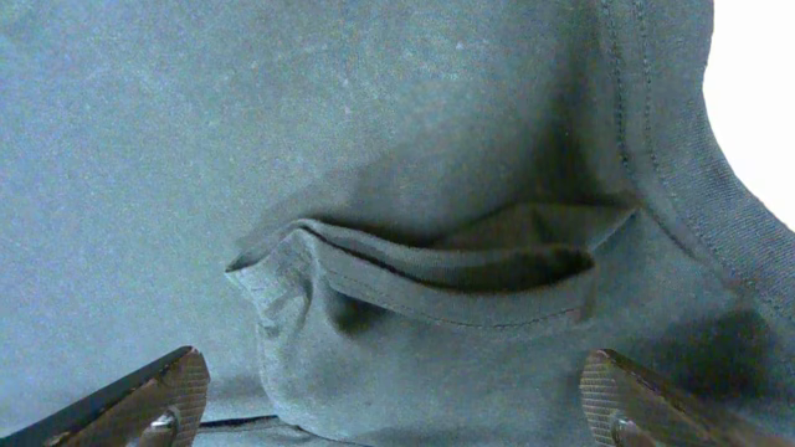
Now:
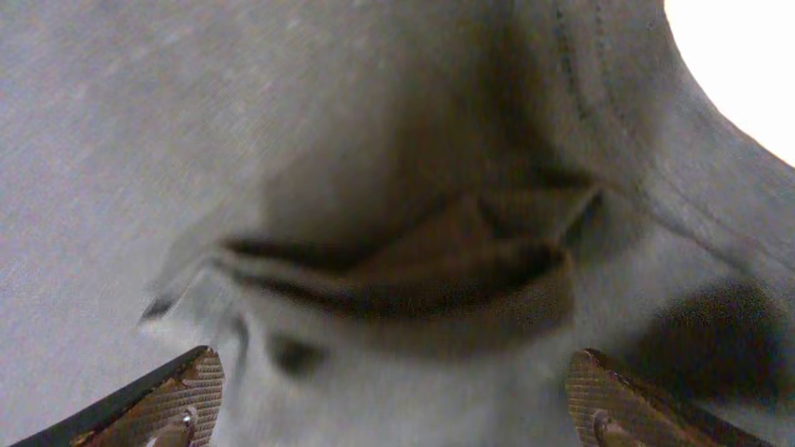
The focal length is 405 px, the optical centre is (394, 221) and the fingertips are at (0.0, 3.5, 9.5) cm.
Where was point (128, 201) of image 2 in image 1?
[236, 168]
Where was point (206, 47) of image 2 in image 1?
[334, 61]
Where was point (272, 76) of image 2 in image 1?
[380, 90]
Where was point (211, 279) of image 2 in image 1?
[299, 241]
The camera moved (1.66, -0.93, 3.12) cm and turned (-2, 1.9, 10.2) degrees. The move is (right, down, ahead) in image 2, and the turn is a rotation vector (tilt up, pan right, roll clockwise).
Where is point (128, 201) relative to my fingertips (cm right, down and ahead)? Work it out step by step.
Match in image 1: (236, 168)
Lens distortion: small
Without the rotation = (236, 168) rotated by (2, -1.9, -10.2) degrees = (211, 183)
Disparity in x = 211 - 128 = 83 px
Pixels from centre = 211 - 394 = -183 px
Depth = (focal length · move right - pixels from centre · move ahead) / disparity = (405 · 1.66 - (-183) · 3.12) / 83 = (672.3 - (-570.96)) / 83 = 1243.26 / 83 = 15.0 cm
Right of the camera = (x - centre x) · depth / focal length = (128 - 394) · 15.0 / 405 = -9.9 cm
Down from the camera = (y - centre y) · depth / focal length = (201 - 221) · 15.0 / 405 = -0.7 cm
Offset = (right, down, depth) - fingertips = (-9.9, -0.7, 15.0) - (0.0, 3.5, 9.5) = (-9.9, -4.2, 5.5) cm
If I closed now, would that point be between the fingertips? no
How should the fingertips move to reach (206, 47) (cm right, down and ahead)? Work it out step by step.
Match in image 1: (334, 61)
Lens distortion: small
Without the rotation = (334, 61) rotated by (2, -1.9, -10.2) degrees = (290, 58)
Disparity in x = 290 - 206 = 84 px
Pixels from centre = 290 - 394 = -104 px
Depth = (focal length · move right - pixels from centre · move ahead) / disparity = (405 · 1.66 - (-104) · 3.12) / 84 = (672.3 - (-324.48)) / 84 = 996.78 / 84 = 11.9 cm
Right of the camera = (x - centre x) · depth / focal length = (206 - 394) · 11.9 / 405 = -5.5 cm
Down from the camera = (y - centre y) · depth / focal length = (47 - 221) · 11.9 / 405 = -5.1 cm
Offset = (right, down, depth) - fingertips = (-5.5, -5.1, 11.9) - (0.0, 3.5, 9.5) = (-5.5, -8.6, 2.4) cm
If I closed now, would that point be between the fingertips? no
